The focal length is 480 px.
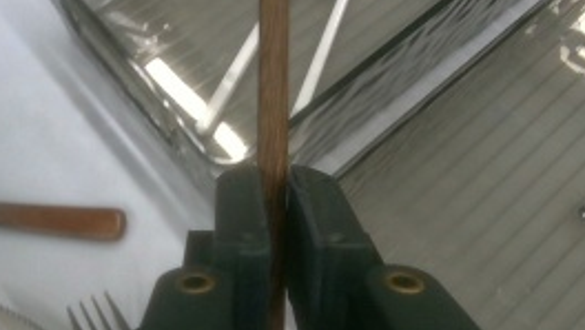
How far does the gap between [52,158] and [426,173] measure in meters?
0.186

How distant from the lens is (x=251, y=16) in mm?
270

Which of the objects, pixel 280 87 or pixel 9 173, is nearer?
pixel 280 87

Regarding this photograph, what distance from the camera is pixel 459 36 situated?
0.837ft

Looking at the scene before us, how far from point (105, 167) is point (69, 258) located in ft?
0.155

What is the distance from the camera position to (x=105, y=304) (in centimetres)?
20.7

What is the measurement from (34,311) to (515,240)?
0.222m

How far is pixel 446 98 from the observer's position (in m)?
0.259

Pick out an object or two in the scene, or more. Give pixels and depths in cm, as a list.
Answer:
- chopstick (271,60): 8.7 cm

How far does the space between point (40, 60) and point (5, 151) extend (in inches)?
2.19

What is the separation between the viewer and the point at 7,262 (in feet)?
0.688

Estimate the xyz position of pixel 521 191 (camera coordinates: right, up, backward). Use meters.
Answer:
(0.108, -0.013, -0.244)

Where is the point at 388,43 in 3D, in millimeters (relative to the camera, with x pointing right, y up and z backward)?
(34, 44, -179)

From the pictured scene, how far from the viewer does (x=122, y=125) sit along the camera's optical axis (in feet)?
0.788

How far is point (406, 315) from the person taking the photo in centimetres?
6.3

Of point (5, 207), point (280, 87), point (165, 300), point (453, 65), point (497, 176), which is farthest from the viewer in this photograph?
point (453, 65)

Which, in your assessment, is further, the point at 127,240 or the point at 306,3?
the point at 306,3

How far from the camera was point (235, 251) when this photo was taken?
71 mm
